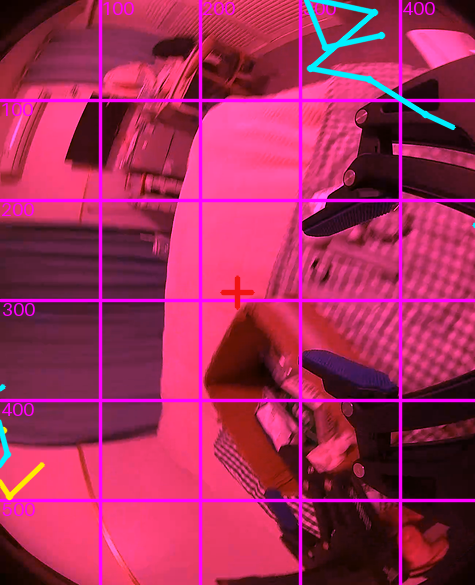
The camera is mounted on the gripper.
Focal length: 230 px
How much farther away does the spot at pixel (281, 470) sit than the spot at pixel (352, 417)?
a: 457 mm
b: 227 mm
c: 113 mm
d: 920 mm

b: 227 mm

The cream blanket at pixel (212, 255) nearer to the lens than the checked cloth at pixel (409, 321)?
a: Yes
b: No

b: No

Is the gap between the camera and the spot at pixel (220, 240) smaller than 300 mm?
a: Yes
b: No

b: No

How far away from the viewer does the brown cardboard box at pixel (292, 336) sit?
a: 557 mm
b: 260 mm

b: 260 mm

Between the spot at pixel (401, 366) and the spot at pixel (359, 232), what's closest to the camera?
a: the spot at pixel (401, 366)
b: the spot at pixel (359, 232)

a: the spot at pixel (401, 366)

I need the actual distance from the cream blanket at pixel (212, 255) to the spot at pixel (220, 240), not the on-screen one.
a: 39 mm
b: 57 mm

a: 39 mm

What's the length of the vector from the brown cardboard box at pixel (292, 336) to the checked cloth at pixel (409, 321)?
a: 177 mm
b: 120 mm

a: 177 mm

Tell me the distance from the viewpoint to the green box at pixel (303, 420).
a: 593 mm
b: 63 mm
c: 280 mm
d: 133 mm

c: 280 mm

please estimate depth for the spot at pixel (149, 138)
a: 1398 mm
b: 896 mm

a: 1398 mm

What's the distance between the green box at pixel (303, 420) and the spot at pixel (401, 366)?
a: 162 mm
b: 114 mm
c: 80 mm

a: 162 mm

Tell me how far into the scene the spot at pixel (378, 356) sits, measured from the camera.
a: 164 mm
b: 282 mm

b: 282 mm

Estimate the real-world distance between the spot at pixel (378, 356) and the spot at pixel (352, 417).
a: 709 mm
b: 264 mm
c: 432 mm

b: 264 mm

